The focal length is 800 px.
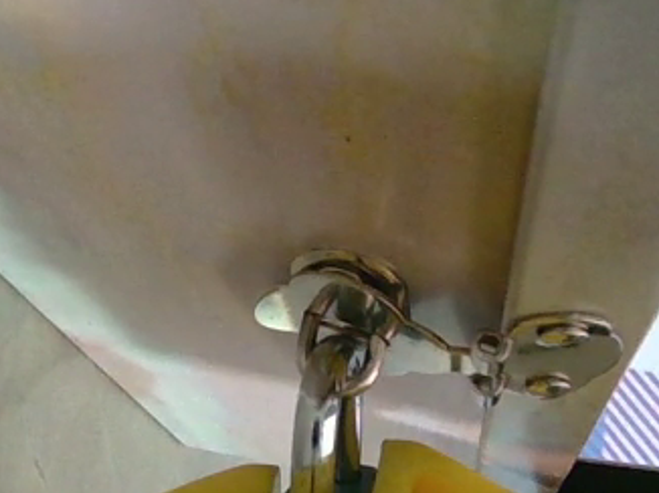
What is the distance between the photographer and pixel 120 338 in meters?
0.133

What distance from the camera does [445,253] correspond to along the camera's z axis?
84 millimetres

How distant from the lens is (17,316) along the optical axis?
0.398 feet

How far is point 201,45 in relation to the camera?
0.212 feet

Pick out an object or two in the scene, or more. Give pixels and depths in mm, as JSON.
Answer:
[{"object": "silver shackle", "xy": [320, 431], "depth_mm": 84}]

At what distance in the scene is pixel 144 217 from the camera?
0.308ft

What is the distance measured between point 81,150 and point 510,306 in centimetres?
4.9

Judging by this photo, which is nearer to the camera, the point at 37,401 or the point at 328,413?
the point at 328,413

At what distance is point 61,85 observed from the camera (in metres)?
0.074

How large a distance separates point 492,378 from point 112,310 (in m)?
0.060

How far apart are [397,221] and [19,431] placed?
3.10 inches

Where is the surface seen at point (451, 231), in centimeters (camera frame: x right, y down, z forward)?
(1.2, -0.2, 8.0)

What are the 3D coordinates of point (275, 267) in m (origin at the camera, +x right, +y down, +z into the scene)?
(-0.007, 0.003, 0.097)

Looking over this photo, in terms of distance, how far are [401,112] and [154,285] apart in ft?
0.190

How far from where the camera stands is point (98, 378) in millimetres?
150

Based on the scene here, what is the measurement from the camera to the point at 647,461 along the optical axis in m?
0.619

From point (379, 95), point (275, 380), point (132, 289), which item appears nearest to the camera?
point (379, 95)

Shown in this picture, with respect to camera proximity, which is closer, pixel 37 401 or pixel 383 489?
pixel 383 489
